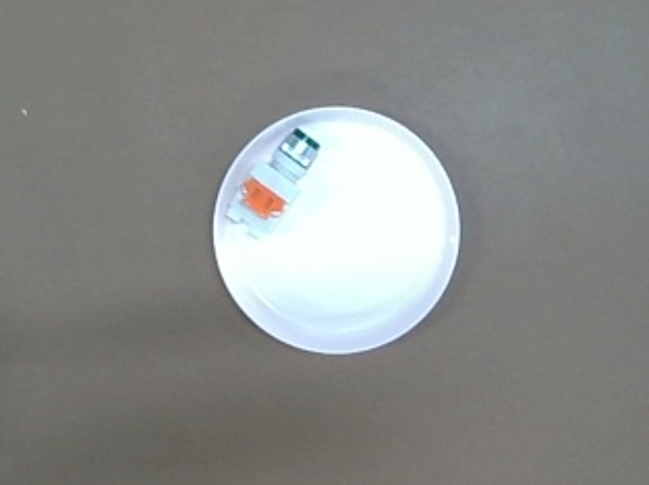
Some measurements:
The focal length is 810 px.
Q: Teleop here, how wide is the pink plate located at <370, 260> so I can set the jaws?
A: 18.6 centimetres
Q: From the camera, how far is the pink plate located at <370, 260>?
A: 61.6 centimetres
